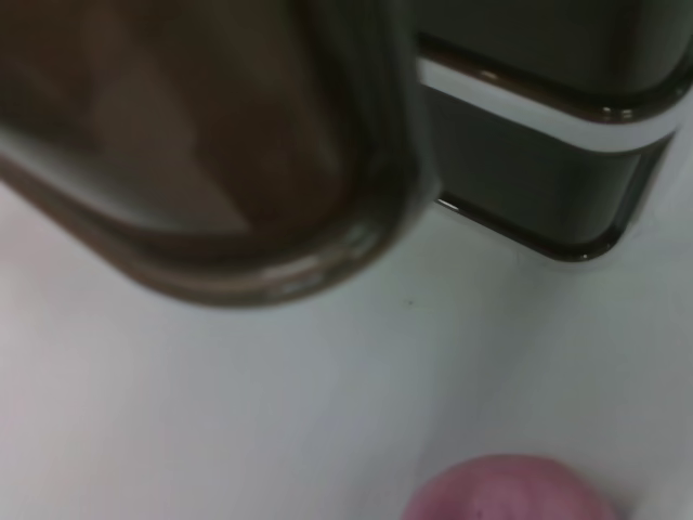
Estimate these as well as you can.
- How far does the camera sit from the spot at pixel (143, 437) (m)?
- 0.264 meters
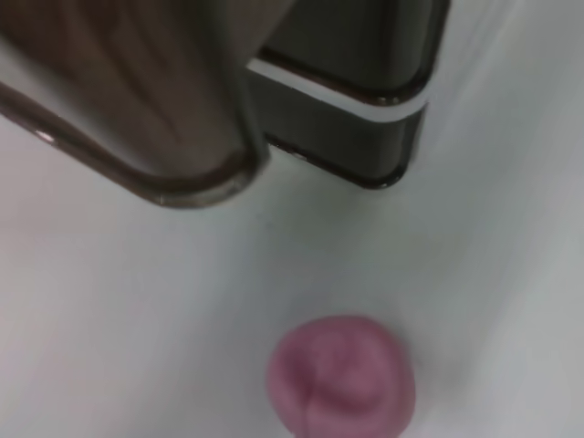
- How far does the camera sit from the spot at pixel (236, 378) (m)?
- 0.293 meters
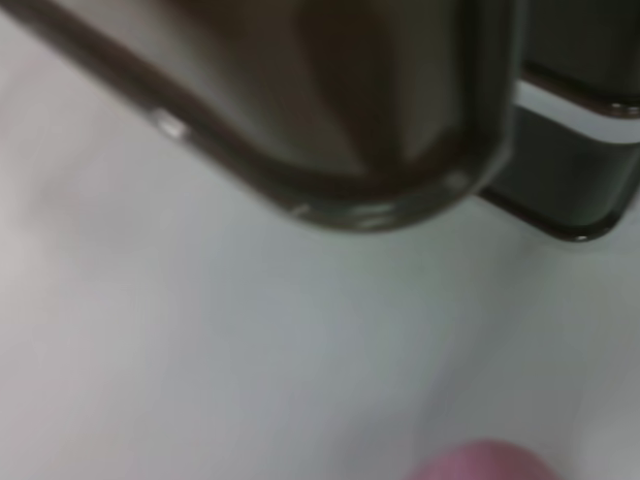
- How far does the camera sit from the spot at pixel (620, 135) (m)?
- 0.176 meters
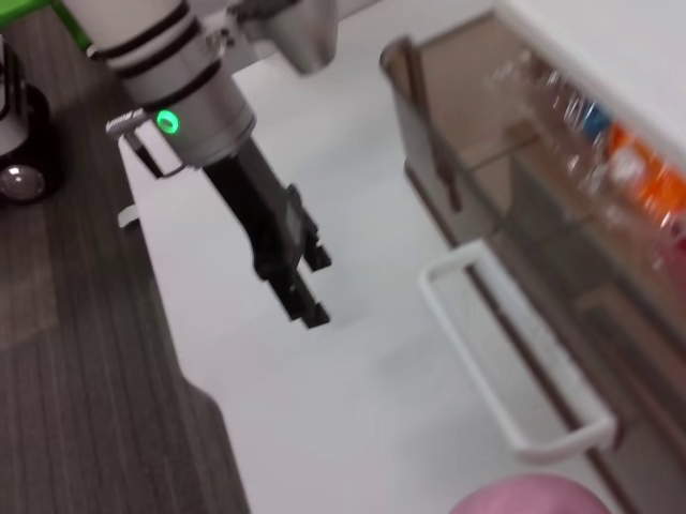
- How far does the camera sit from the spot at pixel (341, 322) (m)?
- 0.570 meters
